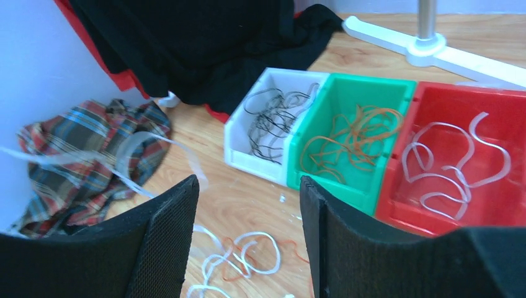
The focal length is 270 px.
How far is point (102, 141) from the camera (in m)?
0.50
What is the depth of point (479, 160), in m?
0.33
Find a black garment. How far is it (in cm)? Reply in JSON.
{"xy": [198, 46], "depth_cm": 52.9}
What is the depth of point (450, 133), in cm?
36.3
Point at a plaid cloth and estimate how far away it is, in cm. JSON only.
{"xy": [77, 189], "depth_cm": 49.7}
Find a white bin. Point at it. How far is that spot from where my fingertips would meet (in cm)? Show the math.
Where the fingertips would meet: pixel (249, 182), depth ≈ 14.9 cm
White bin: pixel (291, 81), depth ≈ 45.7 cm
Forward = object depth - fingertip depth = 45.7 - 14.9 = 30.8 cm
Right of the fingertips ≈ 5.8 cm
Down from the fingertips ≈ -13.3 cm
Straight-line distance = sqrt(forward^2 + right^2 + down^2) = sqrt(30.8^2 + 5.8^2 + (-13.3)^2) = 34.0 cm
